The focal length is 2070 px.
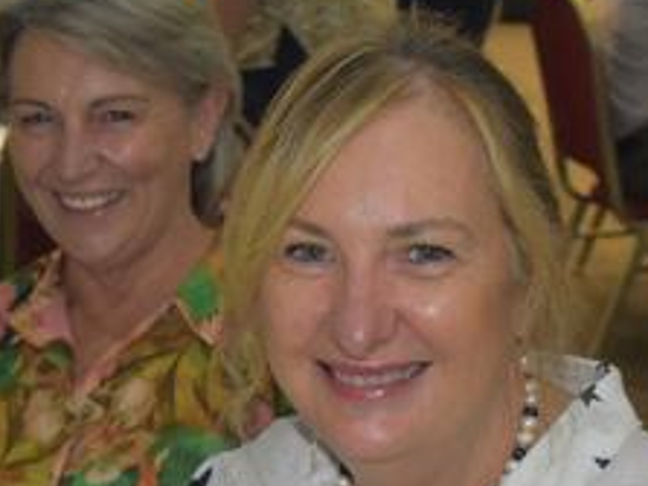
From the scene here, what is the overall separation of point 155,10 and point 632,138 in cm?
337

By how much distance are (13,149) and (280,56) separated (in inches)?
95.4

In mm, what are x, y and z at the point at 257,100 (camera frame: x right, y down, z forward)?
(-146, -309, 4504)

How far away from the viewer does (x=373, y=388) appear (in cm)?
145

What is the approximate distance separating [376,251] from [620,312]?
461 cm

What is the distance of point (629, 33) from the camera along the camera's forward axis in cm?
527

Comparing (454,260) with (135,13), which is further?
(135,13)

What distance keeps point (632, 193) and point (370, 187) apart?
390 centimetres

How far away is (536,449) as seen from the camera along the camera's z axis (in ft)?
4.82

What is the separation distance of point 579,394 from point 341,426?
18 centimetres

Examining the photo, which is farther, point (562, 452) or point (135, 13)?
point (135, 13)

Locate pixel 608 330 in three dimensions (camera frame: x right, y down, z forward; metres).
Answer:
(0.78, 0.24, 5.79)

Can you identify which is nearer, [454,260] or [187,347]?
[454,260]

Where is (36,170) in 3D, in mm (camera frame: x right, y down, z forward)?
(-295, -75, 2107)

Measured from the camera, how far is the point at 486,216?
57.7 inches

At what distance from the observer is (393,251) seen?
1.46m

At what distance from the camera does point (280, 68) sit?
454 cm

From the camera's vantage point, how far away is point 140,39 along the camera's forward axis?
208 centimetres

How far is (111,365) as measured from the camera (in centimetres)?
201

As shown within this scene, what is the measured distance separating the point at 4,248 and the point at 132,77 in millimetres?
1170

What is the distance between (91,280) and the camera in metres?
2.09
